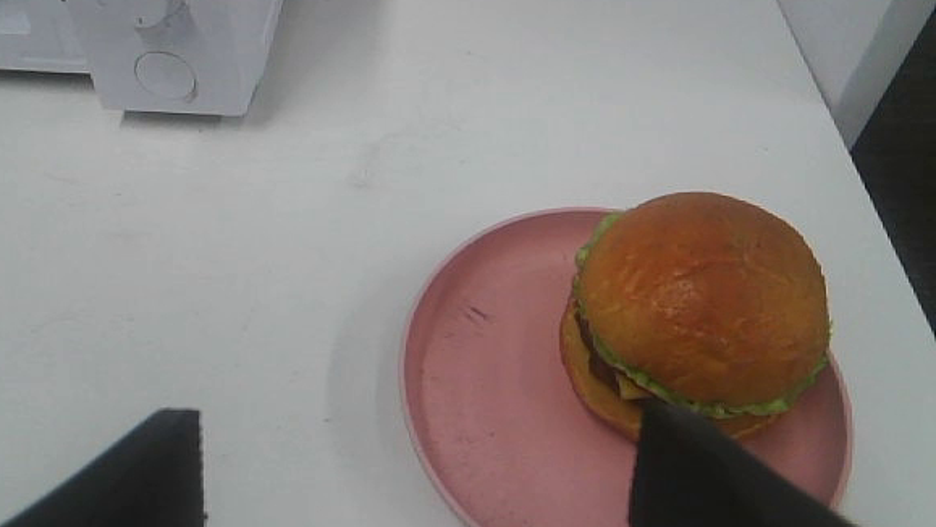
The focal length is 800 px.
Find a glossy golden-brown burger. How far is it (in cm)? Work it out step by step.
Pixel: (697, 311)
Endpoints: (562, 318), (828, 314)
Size in pixels = √((828 - 562)² + (318 - 314)²) = 266 px
True size ≈ 11.6 cm
Depth = focal length × true size / size in pixels = 800 × 11.6 / 266 = 34.9 cm
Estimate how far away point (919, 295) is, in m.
0.506
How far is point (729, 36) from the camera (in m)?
0.619
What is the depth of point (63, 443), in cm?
38.6
